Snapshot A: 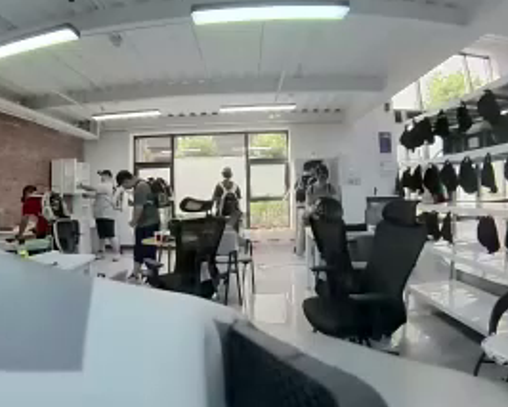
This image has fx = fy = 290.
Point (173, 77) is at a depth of 375 cm.
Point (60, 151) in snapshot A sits 477 cm from the camera.
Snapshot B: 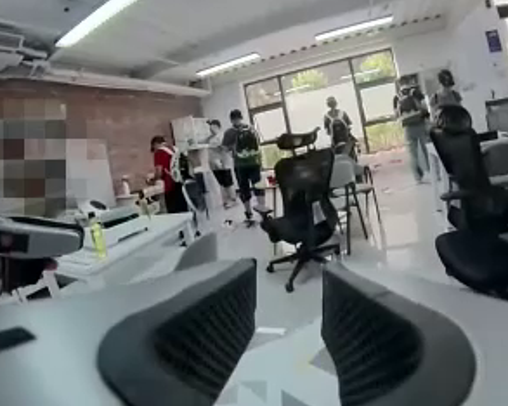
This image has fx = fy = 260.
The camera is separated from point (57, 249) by 27 cm.
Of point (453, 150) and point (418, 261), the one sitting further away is point (418, 261).
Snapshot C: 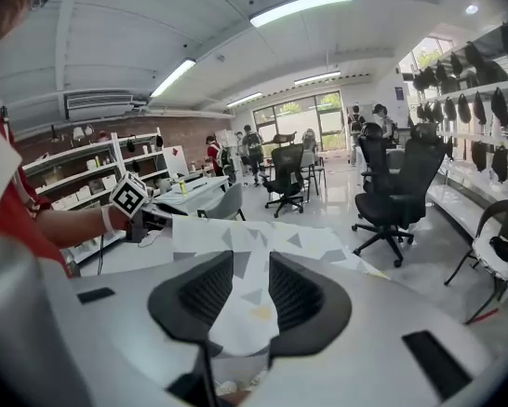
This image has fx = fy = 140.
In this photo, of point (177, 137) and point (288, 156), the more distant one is point (177, 137).
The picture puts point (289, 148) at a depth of 168 cm.
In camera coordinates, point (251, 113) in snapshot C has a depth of 468 cm.
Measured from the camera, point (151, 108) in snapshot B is 475 cm away.
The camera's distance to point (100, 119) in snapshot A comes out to 427 cm.
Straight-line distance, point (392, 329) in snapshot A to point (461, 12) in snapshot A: 285 cm.
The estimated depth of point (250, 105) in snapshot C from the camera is 457 cm.
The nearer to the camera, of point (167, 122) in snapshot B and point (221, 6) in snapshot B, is point (221, 6) in snapshot B.
